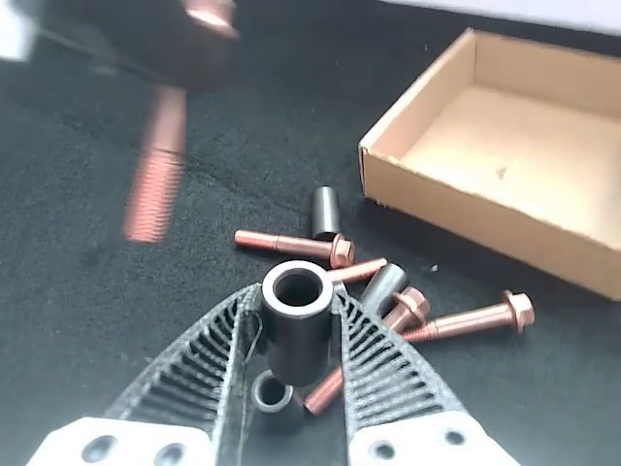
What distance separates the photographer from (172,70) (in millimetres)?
427

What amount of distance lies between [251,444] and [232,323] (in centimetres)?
13.4

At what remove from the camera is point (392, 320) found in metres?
0.221

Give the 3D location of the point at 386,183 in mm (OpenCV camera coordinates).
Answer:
(49, -26, 263)

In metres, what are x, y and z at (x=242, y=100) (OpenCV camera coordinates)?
(-0.055, -0.109, 0.382)

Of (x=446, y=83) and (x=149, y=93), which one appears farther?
(x=149, y=93)

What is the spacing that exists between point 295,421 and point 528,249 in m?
0.149

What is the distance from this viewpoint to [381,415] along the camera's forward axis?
0.274ft

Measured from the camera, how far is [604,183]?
270 millimetres

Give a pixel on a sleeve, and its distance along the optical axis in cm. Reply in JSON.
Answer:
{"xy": [296, 330], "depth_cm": 11.8}

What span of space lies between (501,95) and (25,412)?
0.373 meters

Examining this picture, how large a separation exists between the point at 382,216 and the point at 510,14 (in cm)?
26.2

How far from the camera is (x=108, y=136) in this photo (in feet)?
1.227

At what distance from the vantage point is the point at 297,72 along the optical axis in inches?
15.68

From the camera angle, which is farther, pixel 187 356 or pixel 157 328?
pixel 157 328

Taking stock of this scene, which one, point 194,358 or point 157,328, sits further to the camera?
point 157,328

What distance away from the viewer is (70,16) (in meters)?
0.539

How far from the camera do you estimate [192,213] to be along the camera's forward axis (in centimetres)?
30.4
